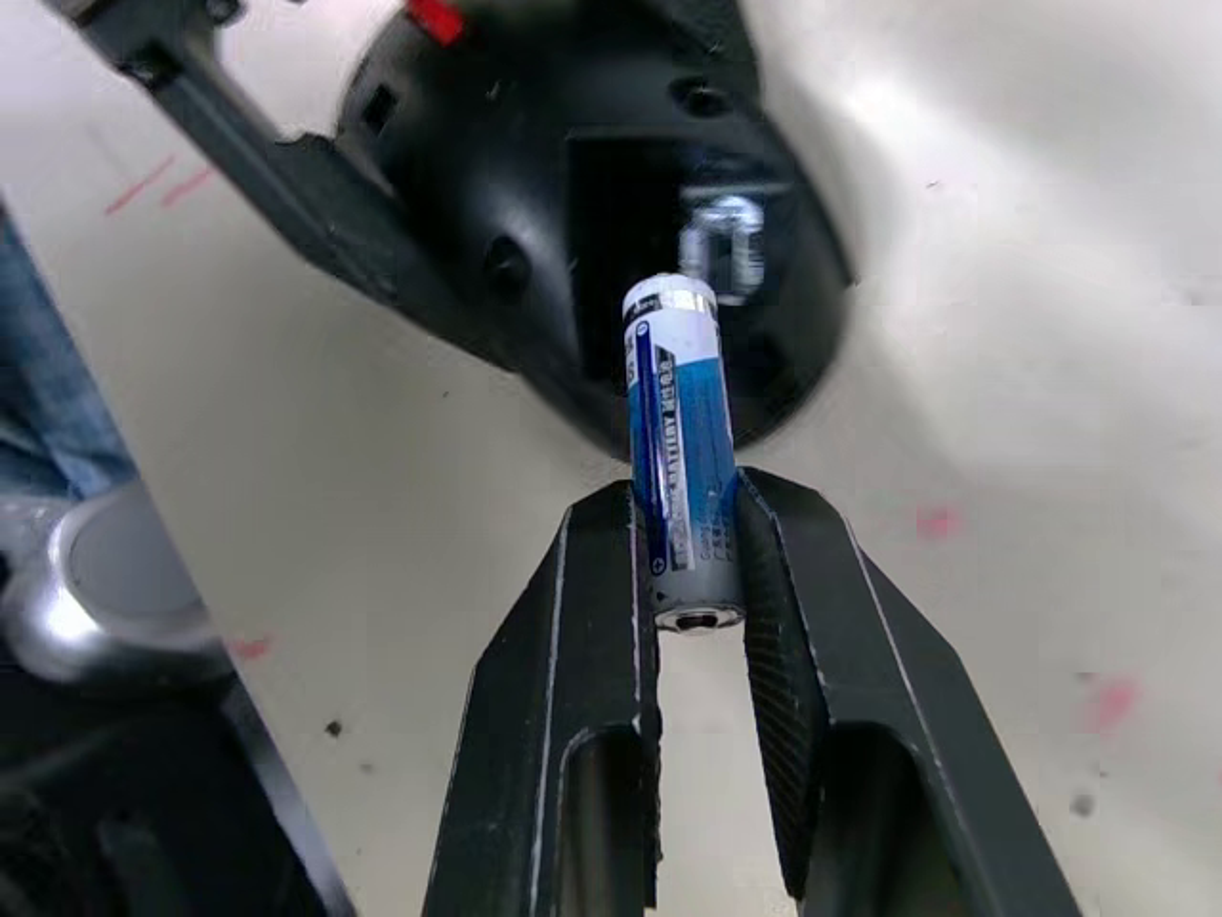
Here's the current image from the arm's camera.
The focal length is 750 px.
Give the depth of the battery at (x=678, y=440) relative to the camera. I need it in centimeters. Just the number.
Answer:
9.6
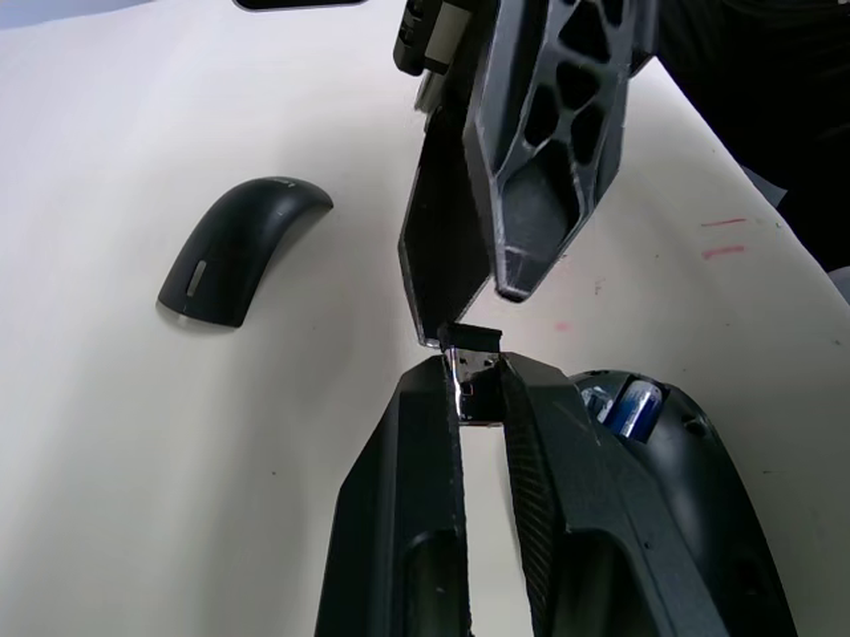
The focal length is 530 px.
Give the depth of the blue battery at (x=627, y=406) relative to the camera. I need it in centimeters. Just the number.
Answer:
18.1
